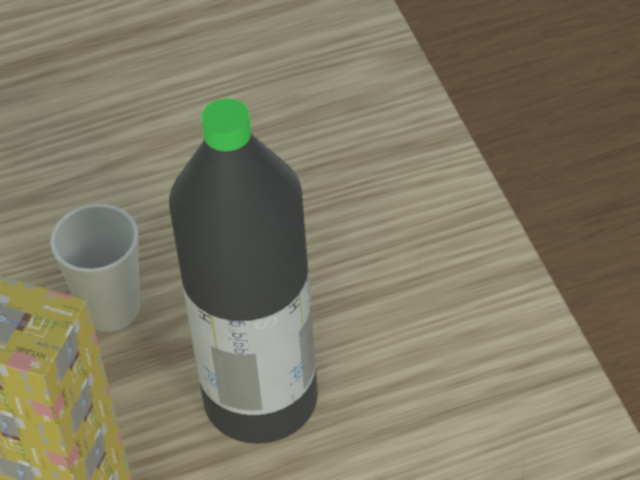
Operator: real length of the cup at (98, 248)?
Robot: 10 centimetres
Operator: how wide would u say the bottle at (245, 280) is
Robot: 8 centimetres
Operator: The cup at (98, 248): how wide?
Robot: 6 centimetres
